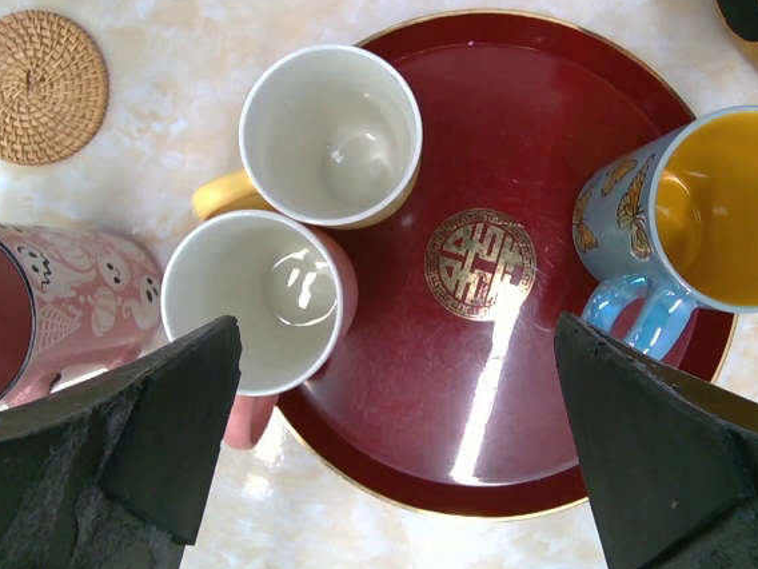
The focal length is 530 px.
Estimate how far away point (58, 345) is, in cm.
23.4
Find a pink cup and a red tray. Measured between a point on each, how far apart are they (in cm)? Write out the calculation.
Pink cup: pixel (256, 266), depth ≈ 29.7 cm
Red tray: pixel (434, 406), depth ≈ 32.9 cm
Gap in the image plane ≈ 13.5 cm
Depth gap = 32.9 − 29.7 = 3.2 cm
Total distance = √(gap in the image plane² + depth gap²) = √(13.5² + 3.2²) = 13.9 cm
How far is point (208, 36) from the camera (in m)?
0.337
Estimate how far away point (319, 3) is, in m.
0.336
